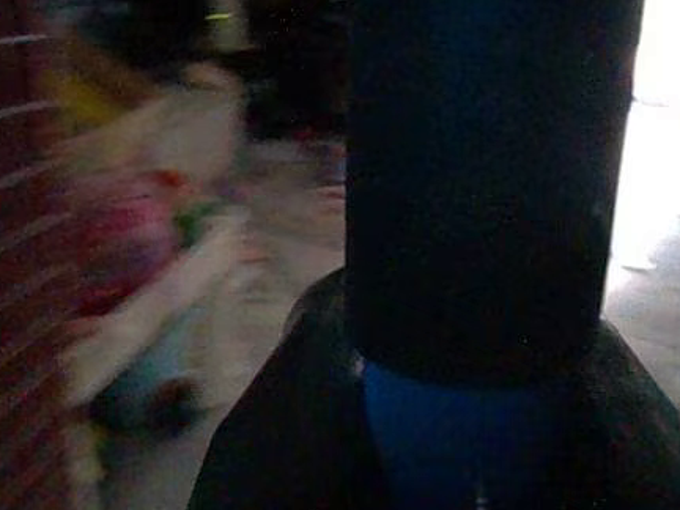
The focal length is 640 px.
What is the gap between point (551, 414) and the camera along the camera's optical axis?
0.197 feet

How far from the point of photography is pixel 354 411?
61 mm

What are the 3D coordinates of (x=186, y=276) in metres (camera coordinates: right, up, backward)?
(-0.218, -0.031, -0.931)

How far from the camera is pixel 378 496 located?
0.198 feet

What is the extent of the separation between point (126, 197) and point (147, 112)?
215 millimetres

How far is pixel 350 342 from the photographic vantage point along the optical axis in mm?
64

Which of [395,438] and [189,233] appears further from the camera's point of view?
[189,233]

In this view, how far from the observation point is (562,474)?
0.06 m

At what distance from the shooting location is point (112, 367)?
81.8cm

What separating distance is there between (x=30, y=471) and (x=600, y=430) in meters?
0.65

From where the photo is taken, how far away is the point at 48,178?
1.722 feet

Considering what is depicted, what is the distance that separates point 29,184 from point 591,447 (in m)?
0.52

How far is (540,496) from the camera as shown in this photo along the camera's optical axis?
6.2 cm

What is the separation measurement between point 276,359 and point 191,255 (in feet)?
2.93

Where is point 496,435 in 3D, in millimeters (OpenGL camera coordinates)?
(15, -17, -59)

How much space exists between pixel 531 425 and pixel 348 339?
0.064 ft

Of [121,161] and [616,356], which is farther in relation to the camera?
[121,161]

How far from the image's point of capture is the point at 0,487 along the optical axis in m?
0.56

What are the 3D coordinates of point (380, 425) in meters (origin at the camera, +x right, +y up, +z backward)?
(0.004, -0.016, -0.061)

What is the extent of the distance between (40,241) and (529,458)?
1.782 feet
